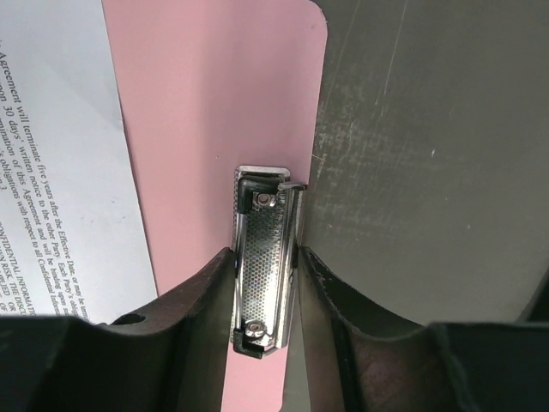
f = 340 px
Input: Hey, is the hand aimed at the metal clip at pixel [262, 223] to within about 1 inch? True or false?
Output: True.
